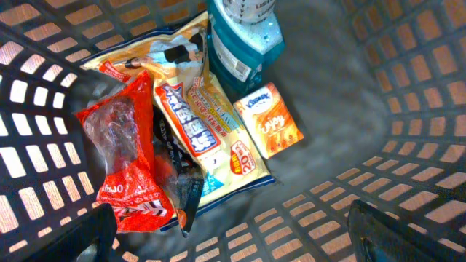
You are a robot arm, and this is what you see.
[request] if the hand moves 50 mm straight ahead, does it still fall short of the teal bottle seen at column 246, row 44
[reply] Yes.
[request] How far should the hand move laterally to line up with the yellow wet-wipe pack seen at column 193, row 102 in millimetres?
[reply] left by 42
[request] left or right of the jaws: the orange packet seen at column 261, row 108
[reply] right
[request] The gripper tips — how far from the red snack packet seen at column 117, row 123 in millimetres? Just the number.
[reply] 161
[request] image from the wrist: is it up or down to get on the teal bottle seen at column 246, row 44
[reply] up
[request] I need the approach-axis distance from the fingertips to the yellow wet-wipe pack seen at column 193, row 102. Measure in millimetres. Just the number.
[reply] 165
